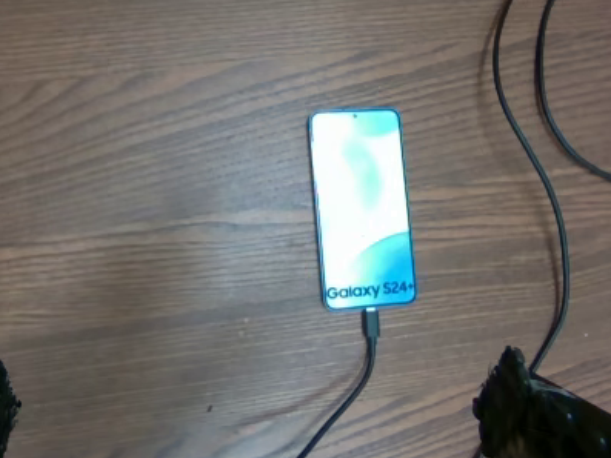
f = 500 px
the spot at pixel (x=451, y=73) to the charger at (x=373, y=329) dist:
22.6 centimetres
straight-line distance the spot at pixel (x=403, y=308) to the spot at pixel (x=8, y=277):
30.7 centimetres
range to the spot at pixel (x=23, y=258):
35.5 centimetres
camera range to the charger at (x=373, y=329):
40.4 centimetres
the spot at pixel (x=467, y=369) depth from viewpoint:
42.4 centimetres
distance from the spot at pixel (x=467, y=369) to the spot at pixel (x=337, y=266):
13.8 centimetres
